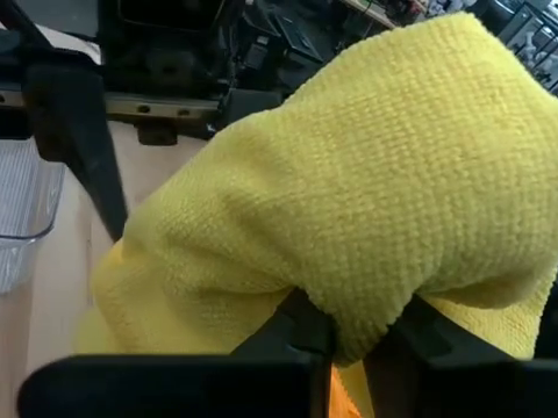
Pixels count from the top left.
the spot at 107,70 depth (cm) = 18.5
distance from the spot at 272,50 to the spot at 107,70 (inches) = 85.2
